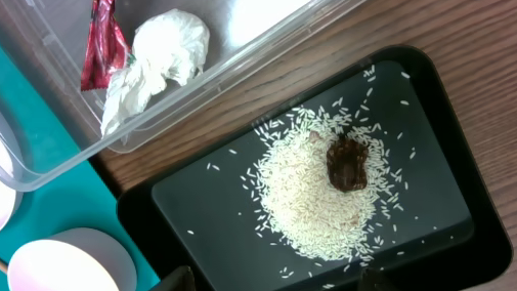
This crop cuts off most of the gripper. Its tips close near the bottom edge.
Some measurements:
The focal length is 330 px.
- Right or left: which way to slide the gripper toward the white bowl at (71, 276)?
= left
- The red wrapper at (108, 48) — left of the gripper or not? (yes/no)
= yes
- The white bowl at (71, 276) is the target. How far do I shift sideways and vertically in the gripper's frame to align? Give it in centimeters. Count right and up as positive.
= (-19.3, -15.5)
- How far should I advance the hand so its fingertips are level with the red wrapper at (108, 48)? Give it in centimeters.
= 18.9
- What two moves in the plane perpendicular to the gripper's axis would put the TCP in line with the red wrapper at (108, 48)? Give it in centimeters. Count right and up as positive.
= (-12.7, 4.7)
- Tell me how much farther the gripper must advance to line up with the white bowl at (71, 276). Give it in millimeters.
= 166
